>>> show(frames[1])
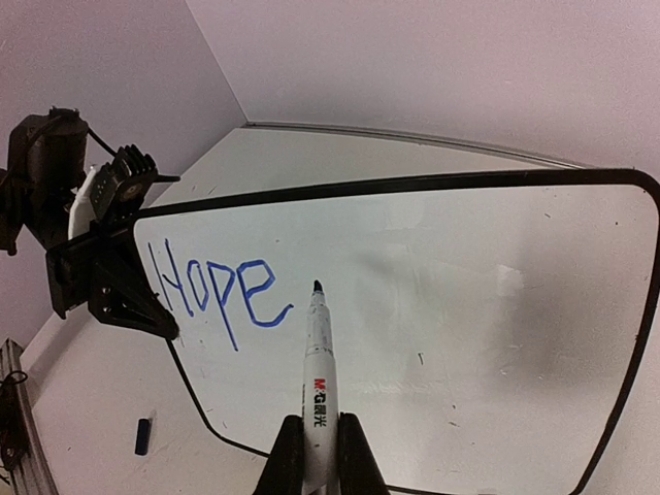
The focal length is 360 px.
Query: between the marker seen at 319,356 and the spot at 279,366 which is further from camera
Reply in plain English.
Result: The spot at 279,366 is more distant.
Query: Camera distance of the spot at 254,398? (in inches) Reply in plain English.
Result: Estimated at 9.0 in.
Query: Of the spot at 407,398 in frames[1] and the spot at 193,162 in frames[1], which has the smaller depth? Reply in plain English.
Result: That would be the spot at 407,398 in frames[1].
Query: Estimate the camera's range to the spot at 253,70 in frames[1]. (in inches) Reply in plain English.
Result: The spot at 253,70 in frames[1] sits about 26.8 in away.
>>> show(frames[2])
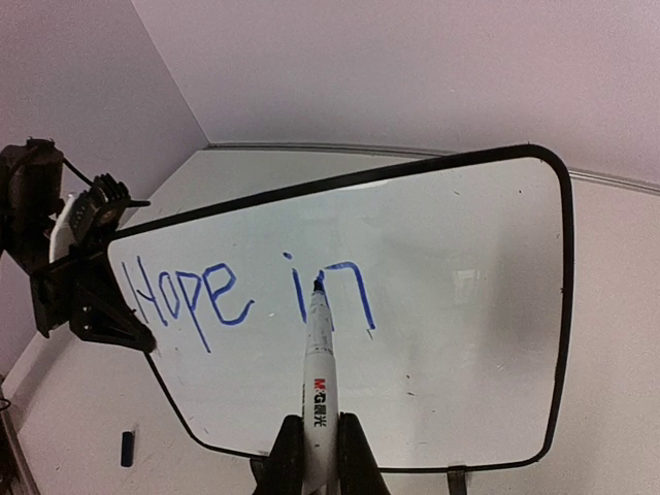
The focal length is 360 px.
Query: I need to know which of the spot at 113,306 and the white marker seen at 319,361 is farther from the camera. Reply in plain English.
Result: I'd go with the spot at 113,306.
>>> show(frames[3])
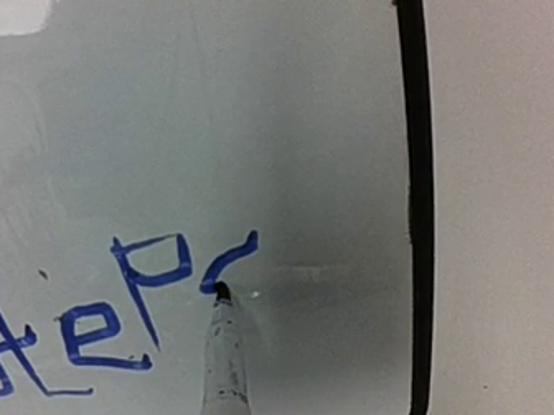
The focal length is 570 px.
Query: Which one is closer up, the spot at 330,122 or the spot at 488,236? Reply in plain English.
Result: I'd say the spot at 330,122.
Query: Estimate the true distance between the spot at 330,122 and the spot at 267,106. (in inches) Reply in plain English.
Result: It comes to 0.5 in.
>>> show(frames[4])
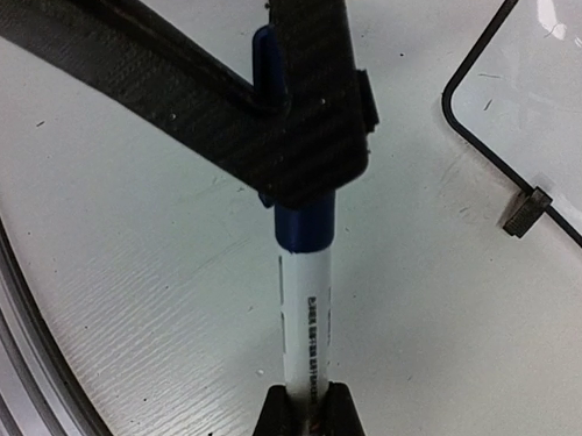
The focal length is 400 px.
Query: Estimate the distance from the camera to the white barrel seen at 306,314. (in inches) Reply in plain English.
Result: The depth is 3.4 in.
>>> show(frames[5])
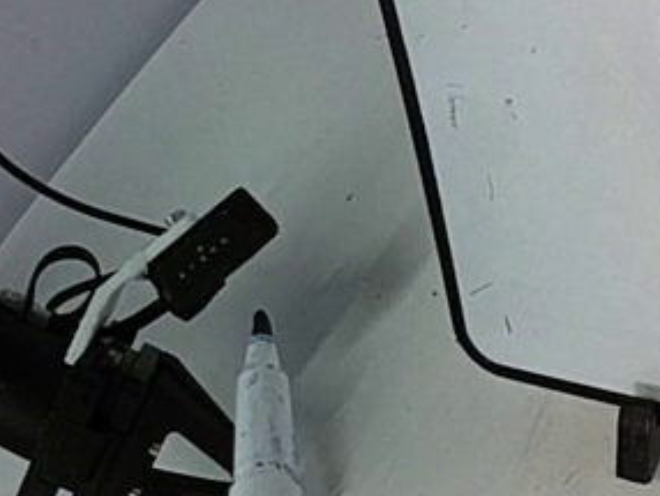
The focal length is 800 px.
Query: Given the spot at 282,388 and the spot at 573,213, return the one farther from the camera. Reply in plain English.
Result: Farther: the spot at 573,213
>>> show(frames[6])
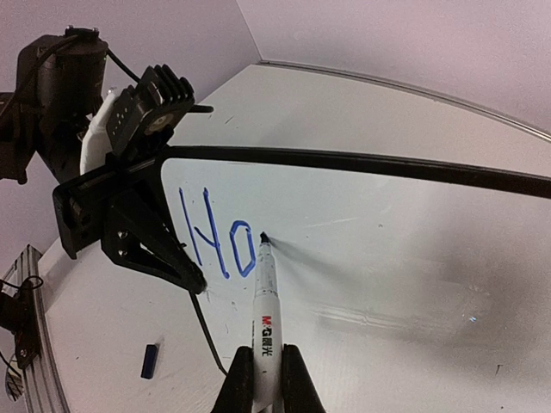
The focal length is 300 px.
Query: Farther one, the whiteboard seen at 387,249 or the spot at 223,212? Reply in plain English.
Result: The farther one is the spot at 223,212.
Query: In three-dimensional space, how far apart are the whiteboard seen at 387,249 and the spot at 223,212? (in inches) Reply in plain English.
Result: I get 3.1 in.
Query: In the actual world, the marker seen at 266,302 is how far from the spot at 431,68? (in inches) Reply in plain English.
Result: It's about 19.2 in.
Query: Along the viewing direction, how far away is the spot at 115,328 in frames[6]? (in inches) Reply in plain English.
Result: 13.7 in.
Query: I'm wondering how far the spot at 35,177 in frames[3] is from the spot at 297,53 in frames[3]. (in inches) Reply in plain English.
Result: I get 2.3 in.
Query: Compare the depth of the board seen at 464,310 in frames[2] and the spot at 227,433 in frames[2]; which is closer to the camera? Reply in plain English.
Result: I'd say the board seen at 464,310 in frames[2].
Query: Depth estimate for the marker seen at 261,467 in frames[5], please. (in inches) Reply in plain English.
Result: It's about 4.3 in away.
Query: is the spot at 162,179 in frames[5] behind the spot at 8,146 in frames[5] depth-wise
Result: nope
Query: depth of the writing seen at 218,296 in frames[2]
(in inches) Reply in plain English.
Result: The writing seen at 218,296 in frames[2] sits about 8.3 in away.
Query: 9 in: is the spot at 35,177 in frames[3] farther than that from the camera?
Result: nope
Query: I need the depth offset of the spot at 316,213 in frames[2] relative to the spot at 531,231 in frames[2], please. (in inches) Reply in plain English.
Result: Something like 1.2 in.
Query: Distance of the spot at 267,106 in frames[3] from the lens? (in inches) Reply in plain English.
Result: Somewhere near 4.5 in.
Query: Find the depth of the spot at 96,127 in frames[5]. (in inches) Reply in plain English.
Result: Roughly 27.7 in.
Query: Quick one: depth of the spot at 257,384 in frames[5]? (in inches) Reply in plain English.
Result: Depth: 4.9 in.
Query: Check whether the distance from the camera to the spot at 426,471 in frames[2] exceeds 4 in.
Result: yep
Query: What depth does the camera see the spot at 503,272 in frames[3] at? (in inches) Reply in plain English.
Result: It's 9.8 in away.
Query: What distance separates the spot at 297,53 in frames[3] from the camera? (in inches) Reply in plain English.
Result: Around 4.3 in.
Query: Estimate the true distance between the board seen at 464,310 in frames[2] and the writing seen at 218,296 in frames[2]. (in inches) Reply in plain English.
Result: Somewhere around 5.6 in.
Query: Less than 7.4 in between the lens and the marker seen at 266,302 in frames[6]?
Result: yep
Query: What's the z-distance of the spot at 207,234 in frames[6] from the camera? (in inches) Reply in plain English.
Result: Around 6.2 in.
